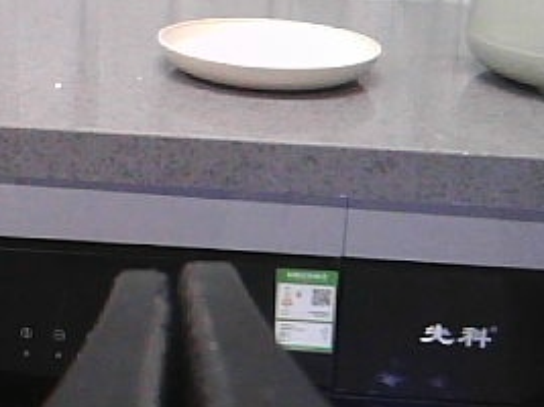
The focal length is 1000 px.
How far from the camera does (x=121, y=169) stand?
2.331ft

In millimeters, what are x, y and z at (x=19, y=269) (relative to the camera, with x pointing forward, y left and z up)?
(748, 188, -50)

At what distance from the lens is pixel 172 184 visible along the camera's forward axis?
0.718m

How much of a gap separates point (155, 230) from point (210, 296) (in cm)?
66.1

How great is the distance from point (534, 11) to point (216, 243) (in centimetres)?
34.6

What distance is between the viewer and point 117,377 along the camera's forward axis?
76mm

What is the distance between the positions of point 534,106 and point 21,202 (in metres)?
0.434

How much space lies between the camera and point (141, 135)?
2.306 feet

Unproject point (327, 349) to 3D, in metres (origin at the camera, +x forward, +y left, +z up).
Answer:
(0.785, -0.040, -0.108)

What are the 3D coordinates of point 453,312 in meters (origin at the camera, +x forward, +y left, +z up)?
(0.777, -0.132, -0.079)

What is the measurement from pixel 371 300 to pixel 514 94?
0.254 meters

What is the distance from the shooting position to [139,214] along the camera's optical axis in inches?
28.74

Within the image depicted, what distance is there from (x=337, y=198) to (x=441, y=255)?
8.9 centimetres

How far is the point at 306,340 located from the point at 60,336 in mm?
186

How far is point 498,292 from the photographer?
77.1 cm

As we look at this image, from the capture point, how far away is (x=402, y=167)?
2.356ft

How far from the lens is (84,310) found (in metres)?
0.761

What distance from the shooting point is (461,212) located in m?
0.746
